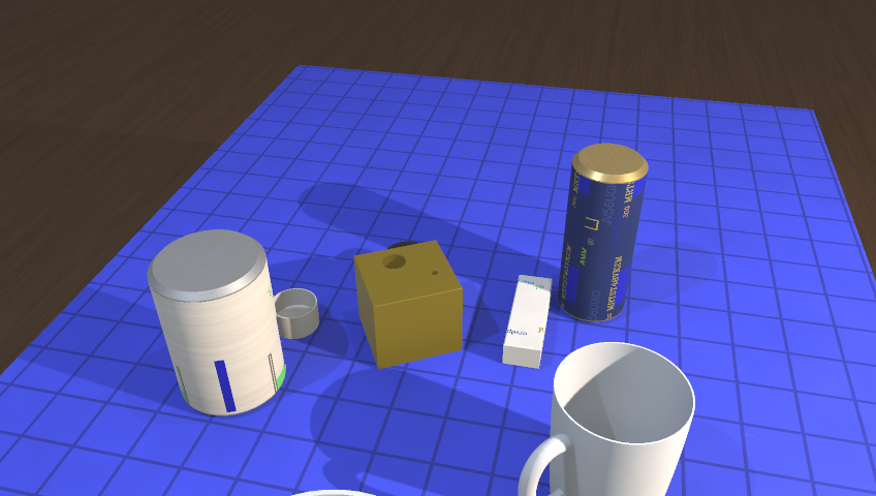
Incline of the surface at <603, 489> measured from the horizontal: 87 deg
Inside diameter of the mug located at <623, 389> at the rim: 74 mm
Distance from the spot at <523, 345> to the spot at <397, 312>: 95 mm
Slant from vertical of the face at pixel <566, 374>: 1 deg
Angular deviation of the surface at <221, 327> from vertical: 0 deg
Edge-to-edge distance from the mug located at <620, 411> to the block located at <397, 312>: 115 mm
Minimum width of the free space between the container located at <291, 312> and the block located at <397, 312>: 31 mm
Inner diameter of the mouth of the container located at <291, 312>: 34 mm
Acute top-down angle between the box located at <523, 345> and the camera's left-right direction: 77 deg
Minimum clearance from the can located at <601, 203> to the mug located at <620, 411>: 116 mm
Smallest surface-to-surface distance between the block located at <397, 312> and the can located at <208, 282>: 64 mm
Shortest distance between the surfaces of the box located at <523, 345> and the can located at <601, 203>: 5 mm
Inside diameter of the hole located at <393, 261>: 18 mm
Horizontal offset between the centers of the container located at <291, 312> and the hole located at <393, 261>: 79 mm
